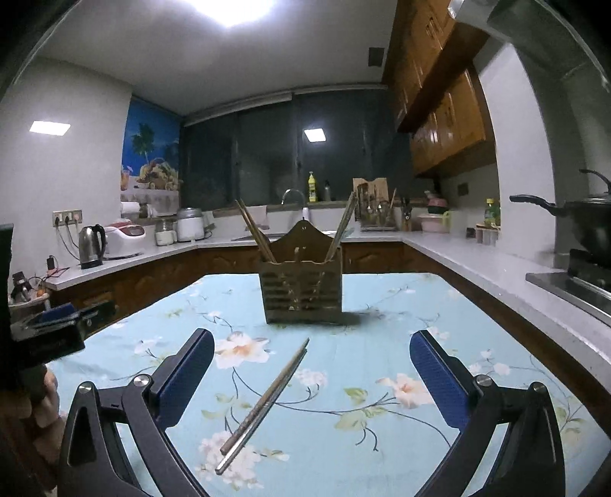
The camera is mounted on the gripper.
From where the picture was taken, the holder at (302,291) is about 42 cm away.
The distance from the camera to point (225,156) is 225 cm.
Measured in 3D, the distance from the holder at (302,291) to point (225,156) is 236 cm.
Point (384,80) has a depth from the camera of 173 cm.
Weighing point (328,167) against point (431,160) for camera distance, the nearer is point (431,160).
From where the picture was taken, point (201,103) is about 200 cm away.
